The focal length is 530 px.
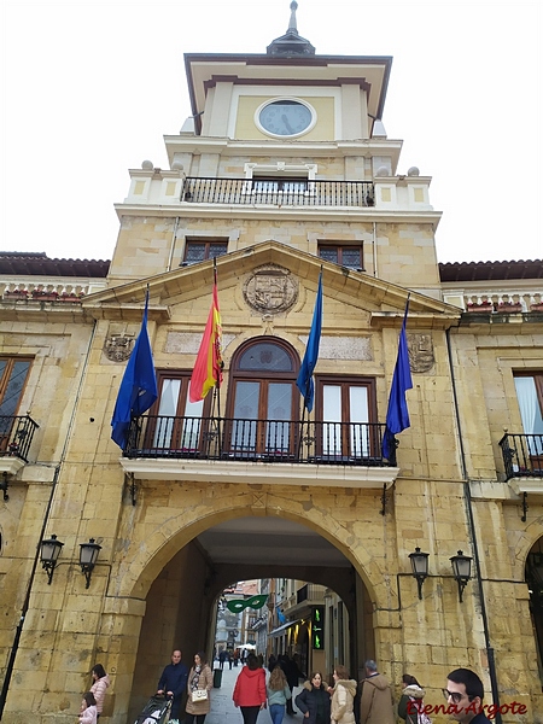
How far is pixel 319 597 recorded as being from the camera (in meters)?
24.5

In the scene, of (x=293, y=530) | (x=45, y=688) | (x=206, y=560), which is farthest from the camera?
(x=206, y=560)

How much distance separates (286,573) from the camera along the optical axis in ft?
51.9

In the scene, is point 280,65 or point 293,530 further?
point 280,65

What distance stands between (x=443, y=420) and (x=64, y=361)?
7.81m

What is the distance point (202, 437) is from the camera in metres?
10.0

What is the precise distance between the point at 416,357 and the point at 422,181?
208 inches

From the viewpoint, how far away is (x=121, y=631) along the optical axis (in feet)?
28.6

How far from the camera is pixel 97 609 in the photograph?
8.78m

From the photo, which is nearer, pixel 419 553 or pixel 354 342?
pixel 419 553

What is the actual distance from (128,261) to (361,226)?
5.68 meters

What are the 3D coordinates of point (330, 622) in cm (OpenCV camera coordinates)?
(241, 1069, 2188)

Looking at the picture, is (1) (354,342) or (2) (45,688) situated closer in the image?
(2) (45,688)

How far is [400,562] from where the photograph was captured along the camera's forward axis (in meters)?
9.02

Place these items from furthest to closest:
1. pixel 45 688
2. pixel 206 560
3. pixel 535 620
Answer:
pixel 206 560 > pixel 535 620 > pixel 45 688

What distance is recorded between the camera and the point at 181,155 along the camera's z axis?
15.5 metres

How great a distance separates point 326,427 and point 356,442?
63cm

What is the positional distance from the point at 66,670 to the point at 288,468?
471 centimetres

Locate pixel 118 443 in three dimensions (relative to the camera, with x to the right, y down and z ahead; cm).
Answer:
(-264, 141, 920)

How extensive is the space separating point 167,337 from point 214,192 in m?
4.76

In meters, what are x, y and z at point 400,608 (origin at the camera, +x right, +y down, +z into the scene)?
(2.11, 4.05, 8.73)

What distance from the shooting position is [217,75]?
17.6 m

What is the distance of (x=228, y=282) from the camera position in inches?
473
